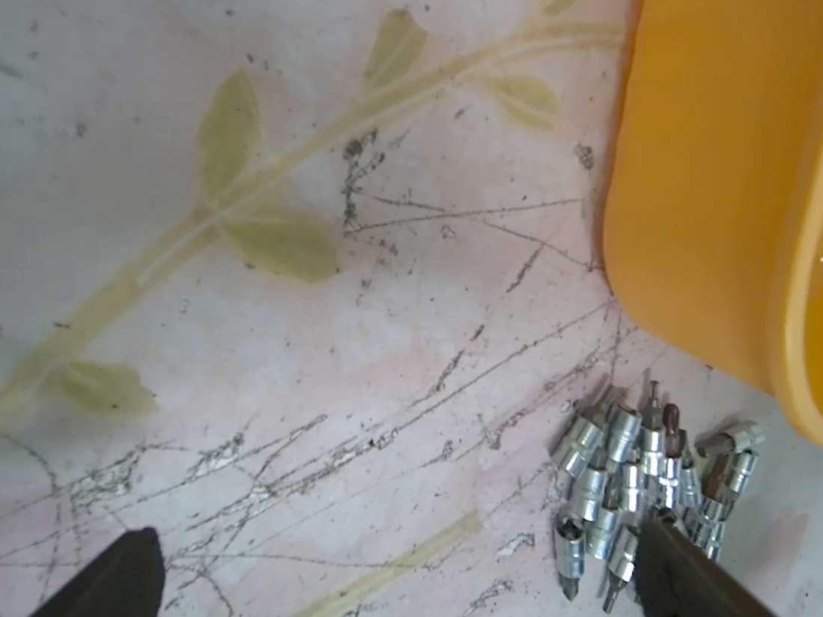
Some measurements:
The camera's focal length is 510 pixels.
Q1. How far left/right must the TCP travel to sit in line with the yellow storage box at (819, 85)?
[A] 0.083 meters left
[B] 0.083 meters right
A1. B

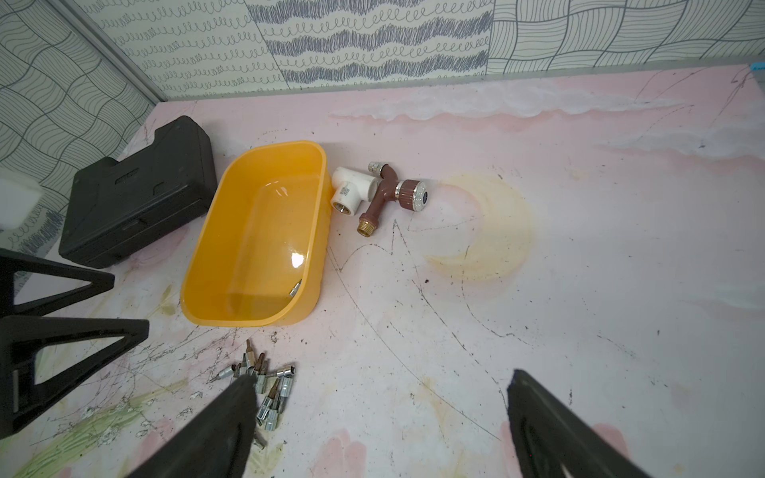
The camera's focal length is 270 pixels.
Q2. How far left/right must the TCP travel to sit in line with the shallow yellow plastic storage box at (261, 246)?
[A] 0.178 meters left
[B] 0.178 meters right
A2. A

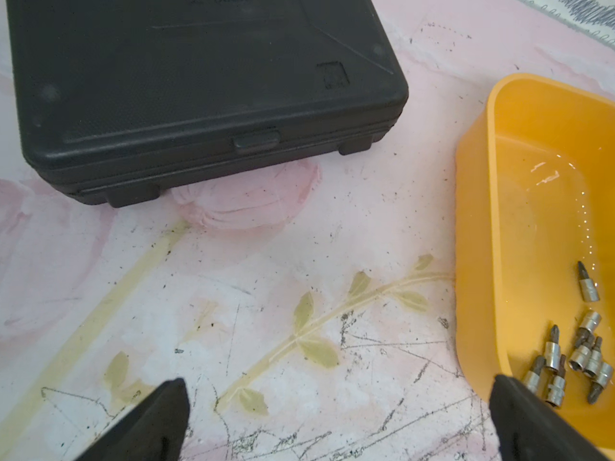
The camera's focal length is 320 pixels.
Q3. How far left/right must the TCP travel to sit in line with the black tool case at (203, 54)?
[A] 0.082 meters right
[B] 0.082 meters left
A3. B

